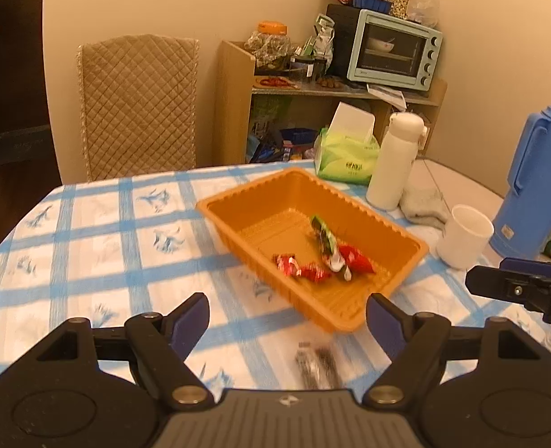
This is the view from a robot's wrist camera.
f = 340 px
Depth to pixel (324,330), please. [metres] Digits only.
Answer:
0.401
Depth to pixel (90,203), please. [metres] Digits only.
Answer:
0.539
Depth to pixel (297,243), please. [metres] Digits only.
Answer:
0.532
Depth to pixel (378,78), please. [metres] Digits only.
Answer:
1.245
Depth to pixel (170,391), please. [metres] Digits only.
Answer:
0.062
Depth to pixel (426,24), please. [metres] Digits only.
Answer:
1.195
